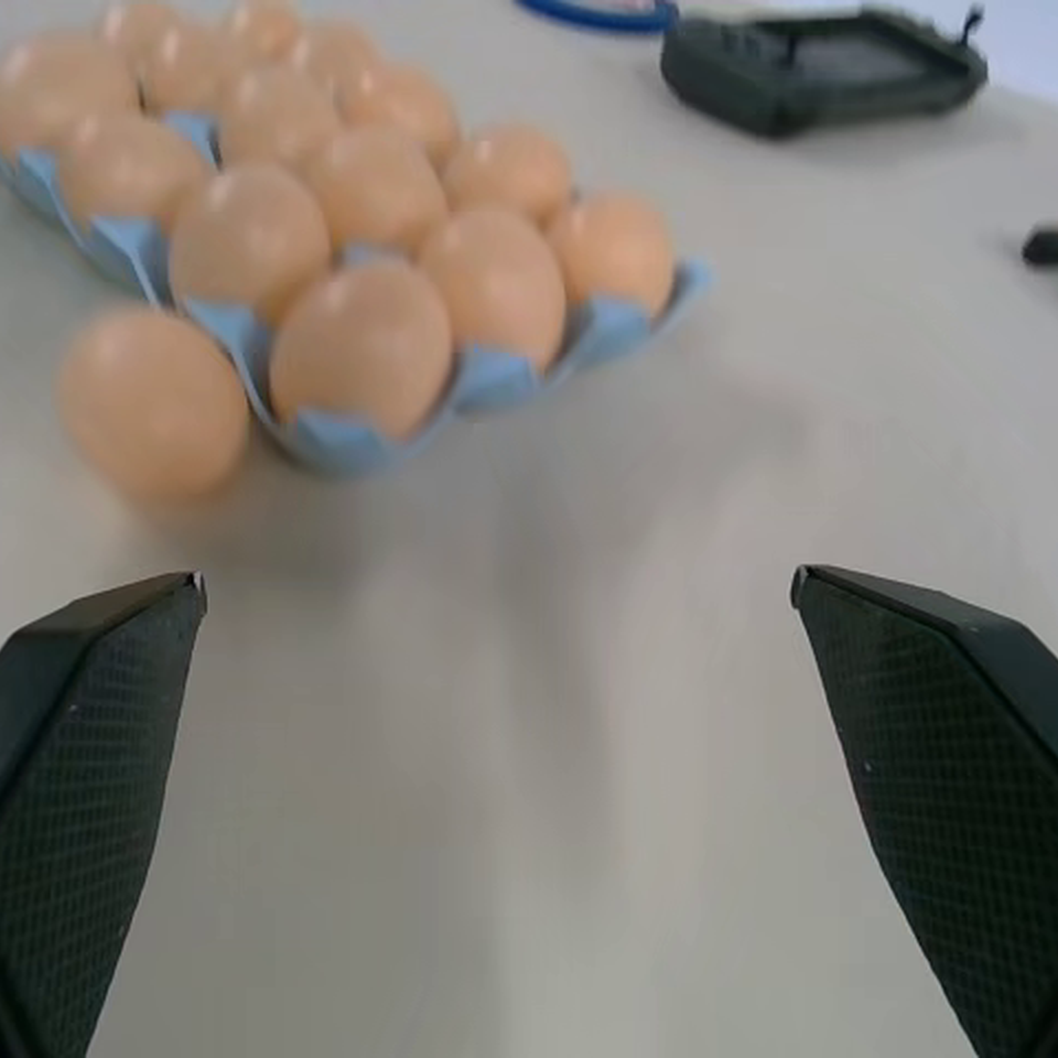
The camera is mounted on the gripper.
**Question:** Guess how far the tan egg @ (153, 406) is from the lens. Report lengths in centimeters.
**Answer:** 17.7 cm

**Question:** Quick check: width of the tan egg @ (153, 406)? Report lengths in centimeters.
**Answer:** 4.3 cm

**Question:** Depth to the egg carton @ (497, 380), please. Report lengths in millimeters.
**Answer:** 203 mm

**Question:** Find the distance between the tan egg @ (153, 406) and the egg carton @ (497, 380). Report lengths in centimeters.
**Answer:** 7.6 cm

